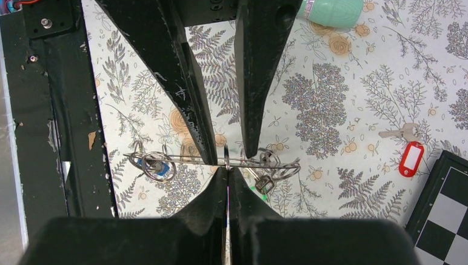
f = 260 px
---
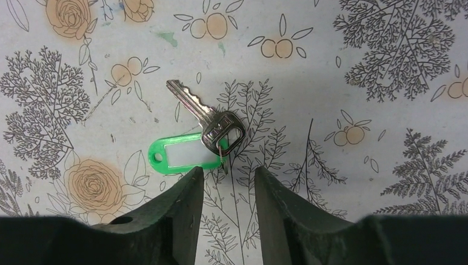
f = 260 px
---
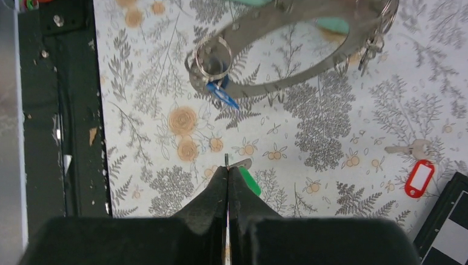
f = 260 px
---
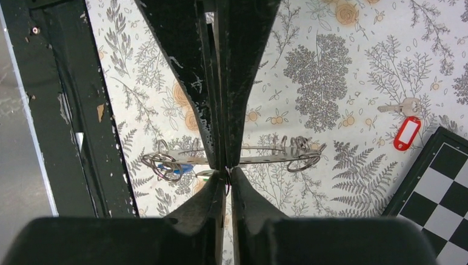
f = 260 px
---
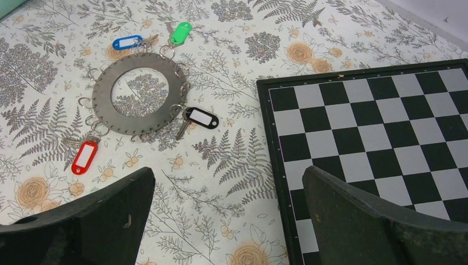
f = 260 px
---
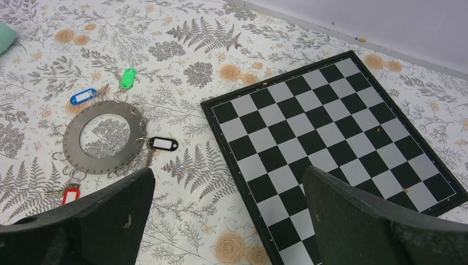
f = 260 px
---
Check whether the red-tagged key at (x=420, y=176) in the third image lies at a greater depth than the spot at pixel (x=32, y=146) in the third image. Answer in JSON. {"answer": false}
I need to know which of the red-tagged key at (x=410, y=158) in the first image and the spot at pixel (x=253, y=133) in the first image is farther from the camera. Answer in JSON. {"answer": "red-tagged key at (x=410, y=158) in the first image"}
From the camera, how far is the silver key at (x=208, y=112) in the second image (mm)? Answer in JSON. {"answer_mm": 148}
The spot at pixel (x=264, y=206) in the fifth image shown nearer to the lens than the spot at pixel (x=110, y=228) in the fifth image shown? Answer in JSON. {"answer": false}
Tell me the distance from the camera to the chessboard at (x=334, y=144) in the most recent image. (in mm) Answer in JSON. {"answer_mm": 428}
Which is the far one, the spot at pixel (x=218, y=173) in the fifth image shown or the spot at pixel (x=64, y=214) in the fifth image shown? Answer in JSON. {"answer": "spot at pixel (x=218, y=173) in the fifth image shown"}
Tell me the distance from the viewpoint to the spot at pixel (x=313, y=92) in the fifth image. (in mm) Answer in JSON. {"answer_mm": 369}
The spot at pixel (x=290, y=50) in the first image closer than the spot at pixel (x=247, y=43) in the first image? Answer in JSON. {"answer": false}
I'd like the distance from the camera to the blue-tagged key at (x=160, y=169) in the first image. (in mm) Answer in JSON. {"answer_mm": 351}
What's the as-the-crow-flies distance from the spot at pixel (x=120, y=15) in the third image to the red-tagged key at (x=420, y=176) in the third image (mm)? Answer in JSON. {"answer_mm": 461}
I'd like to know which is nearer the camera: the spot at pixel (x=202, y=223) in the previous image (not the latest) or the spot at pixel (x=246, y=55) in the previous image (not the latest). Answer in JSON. {"answer": "spot at pixel (x=202, y=223) in the previous image (not the latest)"}
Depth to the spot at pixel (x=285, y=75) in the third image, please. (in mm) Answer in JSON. {"answer_mm": 353}
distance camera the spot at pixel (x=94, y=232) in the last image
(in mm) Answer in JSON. {"answer_mm": 84}
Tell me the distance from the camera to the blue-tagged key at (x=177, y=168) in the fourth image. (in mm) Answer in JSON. {"answer_mm": 377}
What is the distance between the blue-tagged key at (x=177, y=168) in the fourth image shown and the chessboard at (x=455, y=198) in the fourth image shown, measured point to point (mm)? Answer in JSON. {"answer_mm": 370}
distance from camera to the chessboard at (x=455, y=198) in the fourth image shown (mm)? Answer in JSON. {"answer_mm": 336}
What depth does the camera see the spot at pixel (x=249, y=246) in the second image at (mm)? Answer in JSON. {"answer_mm": 171}
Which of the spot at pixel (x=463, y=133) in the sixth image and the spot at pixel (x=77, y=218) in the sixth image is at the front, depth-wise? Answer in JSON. {"answer": "spot at pixel (x=77, y=218) in the sixth image"}
